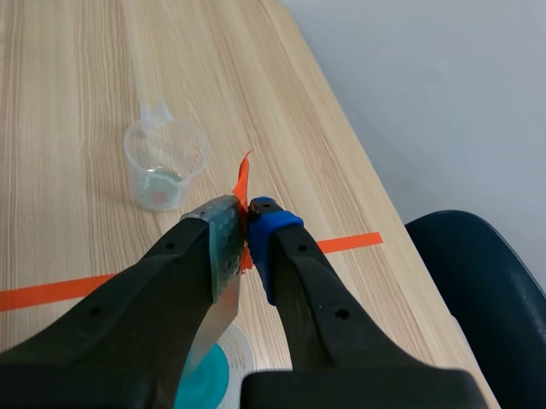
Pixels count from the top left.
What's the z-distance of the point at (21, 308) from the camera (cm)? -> 31.7 centimetres
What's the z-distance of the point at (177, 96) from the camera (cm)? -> 54.0 centimetres
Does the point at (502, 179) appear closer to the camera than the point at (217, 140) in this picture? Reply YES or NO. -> NO
